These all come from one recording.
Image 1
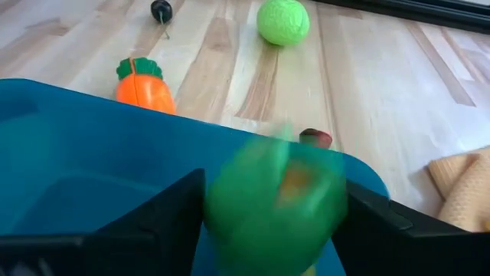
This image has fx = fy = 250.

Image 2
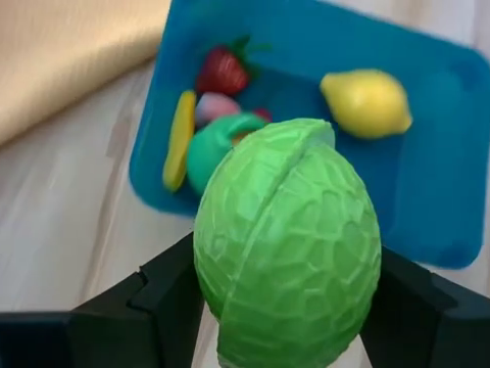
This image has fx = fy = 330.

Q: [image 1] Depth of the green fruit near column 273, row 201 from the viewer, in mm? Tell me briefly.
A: Somewhere near 73mm.
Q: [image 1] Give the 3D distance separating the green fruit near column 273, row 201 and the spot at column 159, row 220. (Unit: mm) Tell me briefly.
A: I'd say 32mm.
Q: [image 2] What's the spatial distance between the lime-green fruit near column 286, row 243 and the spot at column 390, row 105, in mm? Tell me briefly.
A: My estimate is 185mm.
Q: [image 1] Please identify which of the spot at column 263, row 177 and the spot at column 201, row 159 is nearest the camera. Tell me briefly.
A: I'd say the spot at column 263, row 177.
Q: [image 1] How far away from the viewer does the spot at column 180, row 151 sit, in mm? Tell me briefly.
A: Roughly 127mm.
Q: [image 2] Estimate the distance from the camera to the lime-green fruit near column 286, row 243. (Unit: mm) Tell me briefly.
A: Somewhere near 62mm.
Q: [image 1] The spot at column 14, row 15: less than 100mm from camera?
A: no
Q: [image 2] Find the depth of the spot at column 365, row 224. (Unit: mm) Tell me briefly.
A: The camera is 70mm from the spot at column 365, row 224.
